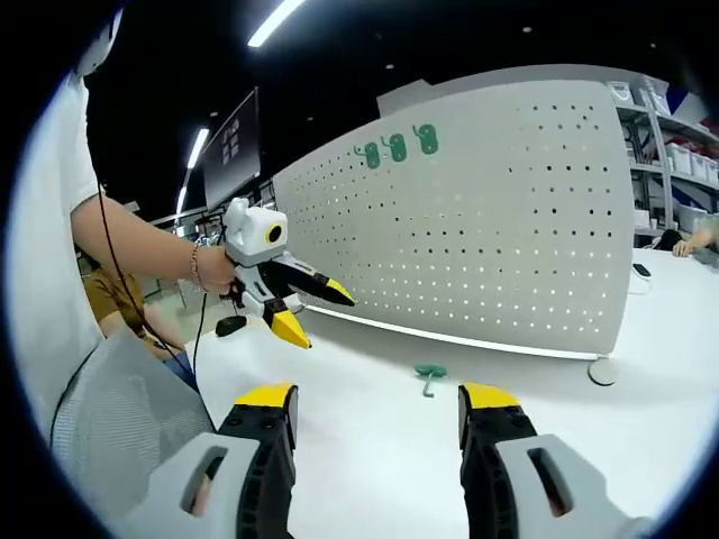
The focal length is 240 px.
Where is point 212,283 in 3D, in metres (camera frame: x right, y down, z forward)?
(-0.224, 0.011, 0.280)

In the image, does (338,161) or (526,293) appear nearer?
(526,293)

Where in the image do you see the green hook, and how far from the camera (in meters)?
(430,376), 0.293 meters

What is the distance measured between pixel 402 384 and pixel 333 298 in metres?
0.155

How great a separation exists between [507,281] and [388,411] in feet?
0.746

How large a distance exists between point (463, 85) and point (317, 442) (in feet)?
10.691

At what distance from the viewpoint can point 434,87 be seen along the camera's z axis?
222.9 cm

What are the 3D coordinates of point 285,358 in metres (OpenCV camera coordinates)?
(-0.160, 0.154, 0.401)

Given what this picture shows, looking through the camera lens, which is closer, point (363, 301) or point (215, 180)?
point (363, 301)

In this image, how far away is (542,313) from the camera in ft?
0.852

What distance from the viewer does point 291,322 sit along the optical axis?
0.239 meters

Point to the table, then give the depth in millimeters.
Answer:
(360, 387), 304 millimeters

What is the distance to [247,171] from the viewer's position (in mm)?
691

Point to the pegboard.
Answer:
(506, 237)

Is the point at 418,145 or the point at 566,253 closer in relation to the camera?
the point at 566,253

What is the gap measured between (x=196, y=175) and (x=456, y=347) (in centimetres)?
517.4

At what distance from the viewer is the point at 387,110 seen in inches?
99.64

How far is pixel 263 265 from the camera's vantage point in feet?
0.976

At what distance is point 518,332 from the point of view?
0.952ft

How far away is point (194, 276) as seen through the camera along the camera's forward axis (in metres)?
0.271
